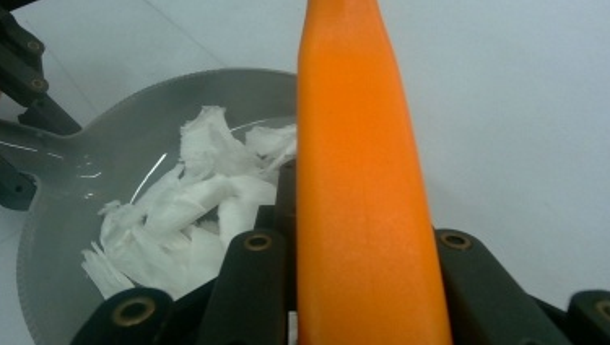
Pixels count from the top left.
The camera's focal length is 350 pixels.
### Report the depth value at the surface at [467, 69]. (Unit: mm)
That's 237 millimeters.

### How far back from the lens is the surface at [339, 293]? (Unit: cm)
It's roughly 6.4 centimeters from the lens.

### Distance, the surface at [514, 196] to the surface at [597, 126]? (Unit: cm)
That's roughly 7.4 centimeters.

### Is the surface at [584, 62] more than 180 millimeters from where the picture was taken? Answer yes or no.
yes

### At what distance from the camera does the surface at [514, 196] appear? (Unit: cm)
18.6 centimeters or so.

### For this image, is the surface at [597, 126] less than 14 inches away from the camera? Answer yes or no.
yes

